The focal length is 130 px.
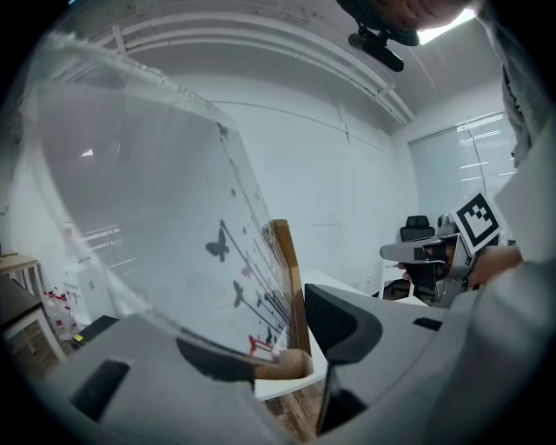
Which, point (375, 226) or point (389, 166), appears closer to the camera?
point (375, 226)

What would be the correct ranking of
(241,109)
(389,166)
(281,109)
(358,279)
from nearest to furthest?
(241,109), (281,109), (358,279), (389,166)

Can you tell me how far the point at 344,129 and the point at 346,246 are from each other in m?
1.351

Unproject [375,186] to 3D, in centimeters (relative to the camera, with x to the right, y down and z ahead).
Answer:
(123.6, -45.8, 142.2)

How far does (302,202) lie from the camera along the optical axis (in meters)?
1.050

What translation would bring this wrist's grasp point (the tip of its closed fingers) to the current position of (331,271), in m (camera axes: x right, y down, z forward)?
(0.492, 0.417, 1.046)

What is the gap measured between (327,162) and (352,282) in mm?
1302

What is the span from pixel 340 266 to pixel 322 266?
226 mm

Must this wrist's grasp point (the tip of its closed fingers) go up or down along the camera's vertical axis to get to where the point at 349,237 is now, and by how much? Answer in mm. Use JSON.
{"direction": "down", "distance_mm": 104}

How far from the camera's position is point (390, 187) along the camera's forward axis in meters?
1.572

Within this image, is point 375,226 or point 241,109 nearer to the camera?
point 241,109

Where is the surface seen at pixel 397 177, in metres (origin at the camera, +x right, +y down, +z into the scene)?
(1.973, -0.743, 1.681)

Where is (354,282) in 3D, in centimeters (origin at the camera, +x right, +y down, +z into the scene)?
(83.9, 67.0, 127.6)

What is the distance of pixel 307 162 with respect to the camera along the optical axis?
1.070 metres

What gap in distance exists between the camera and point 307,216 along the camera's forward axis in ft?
3.488

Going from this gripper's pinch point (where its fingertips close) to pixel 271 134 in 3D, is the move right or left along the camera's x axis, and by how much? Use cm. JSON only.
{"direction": "left", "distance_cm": 6.9}

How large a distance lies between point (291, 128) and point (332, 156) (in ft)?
1.587

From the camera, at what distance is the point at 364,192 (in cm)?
133.2

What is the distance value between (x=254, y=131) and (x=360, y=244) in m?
1.506

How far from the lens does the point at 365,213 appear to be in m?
1.330

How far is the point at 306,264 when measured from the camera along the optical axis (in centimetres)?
105.9

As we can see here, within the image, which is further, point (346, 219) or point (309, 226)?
point (346, 219)

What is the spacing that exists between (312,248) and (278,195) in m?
0.523

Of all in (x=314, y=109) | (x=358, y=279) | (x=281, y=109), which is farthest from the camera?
(x=358, y=279)

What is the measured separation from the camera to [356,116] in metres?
1.379

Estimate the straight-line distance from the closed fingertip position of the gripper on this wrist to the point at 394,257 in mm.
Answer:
184

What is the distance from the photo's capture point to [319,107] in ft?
3.773
